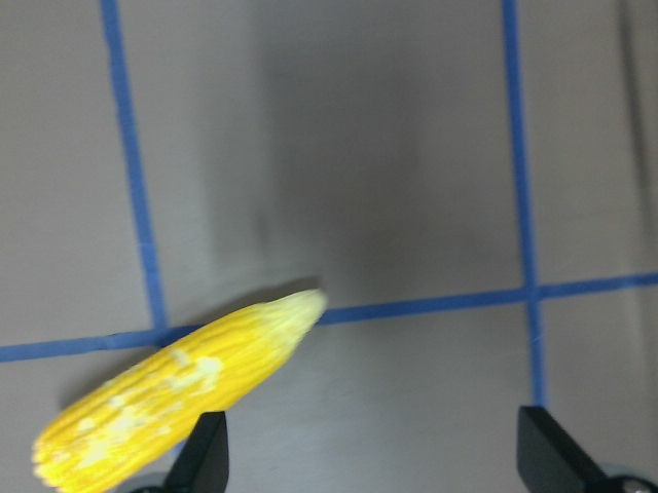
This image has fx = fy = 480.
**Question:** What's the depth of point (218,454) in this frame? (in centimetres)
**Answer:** About 13.4 centimetres from the camera.

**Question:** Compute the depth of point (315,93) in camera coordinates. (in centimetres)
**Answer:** 29.4 centimetres, roughly.

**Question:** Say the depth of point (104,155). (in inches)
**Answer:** Its depth is about 11.3 inches.

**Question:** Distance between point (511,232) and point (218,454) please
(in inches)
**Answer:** 9.7 inches or so.

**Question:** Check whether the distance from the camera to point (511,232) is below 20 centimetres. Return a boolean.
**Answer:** False

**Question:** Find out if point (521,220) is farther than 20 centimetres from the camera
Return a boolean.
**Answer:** True

